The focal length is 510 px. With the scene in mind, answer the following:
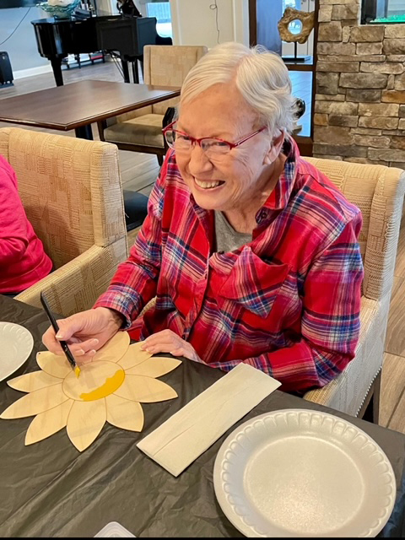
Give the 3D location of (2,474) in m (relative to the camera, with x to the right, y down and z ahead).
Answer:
(-0.29, 0.30, 0.75)

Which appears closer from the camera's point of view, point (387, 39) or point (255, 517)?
point (255, 517)

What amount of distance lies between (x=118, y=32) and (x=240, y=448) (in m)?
4.81

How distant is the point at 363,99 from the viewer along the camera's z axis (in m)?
3.25

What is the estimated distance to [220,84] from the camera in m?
0.93

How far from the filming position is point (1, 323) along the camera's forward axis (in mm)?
1085

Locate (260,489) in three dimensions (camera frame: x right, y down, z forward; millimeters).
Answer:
(78, 297, 689)

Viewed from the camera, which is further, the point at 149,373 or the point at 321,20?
the point at 321,20

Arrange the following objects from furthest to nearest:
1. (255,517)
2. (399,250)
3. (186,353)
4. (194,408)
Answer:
(399,250) > (186,353) > (194,408) > (255,517)

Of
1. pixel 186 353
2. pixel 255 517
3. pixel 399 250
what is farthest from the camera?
pixel 399 250

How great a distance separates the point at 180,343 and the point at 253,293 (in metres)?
0.18

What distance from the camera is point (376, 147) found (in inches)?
131

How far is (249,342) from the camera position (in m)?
1.13

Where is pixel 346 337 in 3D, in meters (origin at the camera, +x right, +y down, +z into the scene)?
(0.29, 0.14, 1.03)

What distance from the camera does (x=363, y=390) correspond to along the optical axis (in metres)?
1.33

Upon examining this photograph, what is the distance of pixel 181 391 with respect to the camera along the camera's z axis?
34.5 inches

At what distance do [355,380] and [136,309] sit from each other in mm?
556

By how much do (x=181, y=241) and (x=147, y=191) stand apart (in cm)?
277

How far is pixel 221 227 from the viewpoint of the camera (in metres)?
1.15

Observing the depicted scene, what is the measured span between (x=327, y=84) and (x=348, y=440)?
306 centimetres

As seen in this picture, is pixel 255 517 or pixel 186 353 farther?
pixel 186 353

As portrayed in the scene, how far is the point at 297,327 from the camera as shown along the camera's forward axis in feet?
3.61

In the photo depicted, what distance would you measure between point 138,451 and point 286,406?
0.80 ft
